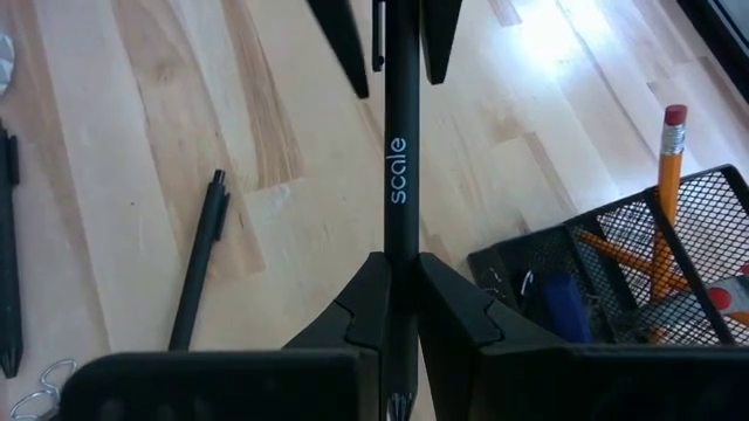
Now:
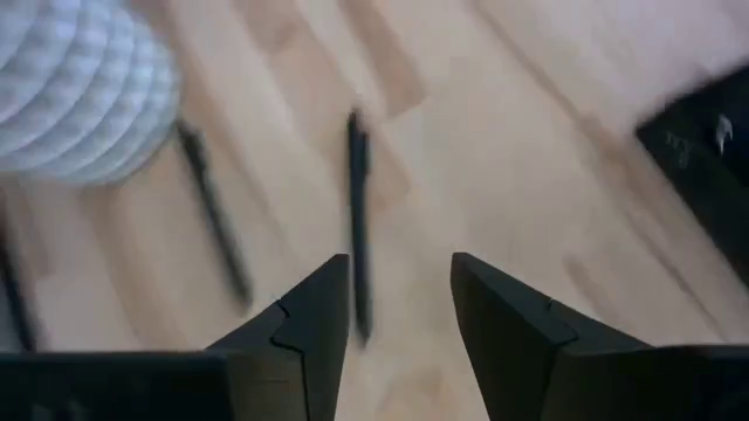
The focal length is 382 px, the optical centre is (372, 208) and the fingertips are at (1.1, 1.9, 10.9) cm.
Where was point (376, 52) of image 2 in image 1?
[262, 117]
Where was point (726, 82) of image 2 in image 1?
[535, 235]
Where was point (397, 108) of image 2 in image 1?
[268, 180]
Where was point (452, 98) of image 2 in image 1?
[323, 185]
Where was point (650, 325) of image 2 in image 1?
out of view
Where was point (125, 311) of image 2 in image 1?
out of view
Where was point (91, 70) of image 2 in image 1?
out of view
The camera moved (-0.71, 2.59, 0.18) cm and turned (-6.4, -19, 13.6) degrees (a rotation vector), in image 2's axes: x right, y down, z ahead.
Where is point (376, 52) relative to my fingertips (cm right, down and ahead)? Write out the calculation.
In image 1: (262, 117)
Lens distortion: small
With the camera's turn undone = (262, 117) rotated by (6.4, 19, -13.6) degrees = (366, 90)
Disparity in y = 90 - 52 = 38 px
Pixels from centre = 90 - 208 = -118 px
Depth = (focal length · move down - pixels from centre · move ahead) / disparity = (382 · 2.59 - (-118) · 0.18) / 38 = (989.38 - (-21.24)) / 38 = 1010.62 / 38 = 26.6 cm
Right of the camera ≈ 0.2 cm
Down from the camera ≈ -11.0 cm
Offset = (right, down, depth) - fingertips = (0.2, -11.0, 26.6) - (1.1, 1.9, 10.9) = (-0.9, -12.9, 15.7) cm
Is that point where the fingertips would close? no
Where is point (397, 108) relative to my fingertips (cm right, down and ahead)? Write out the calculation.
In image 1: (268, 180)
Lens distortion: small
With the camera's turn undone = (268, 180) rotated by (6.4, 19, -13.6) degrees = (387, 148)
Disparity in y = 148 - 108 = 40 px
Pixels from centre = 148 - 208 = -60 px
Depth = (focal length · move down - pixels from centre · move ahead) / disparity = (382 · 2.59 - (-60) · 0.18) / 40 = (989.38 - (-10.8)) / 40 = 1000.18 / 40 = 25.0 cm
Right of the camera = (x - centre x) · depth / focal length = (397 - 372) · 25.0 / 382 = 1.6 cm
Down from the camera = (y - centre y) · depth / focal length = (108 - 208) · 25.0 / 382 = -6.5 cm
Offset = (right, down, depth) - fingertips = (1.6, -6.5, 25.0) - (1.1, 1.9, 10.9) = (0.5, -8.4, 14.1) cm
Is that point where the fingertips would close? no
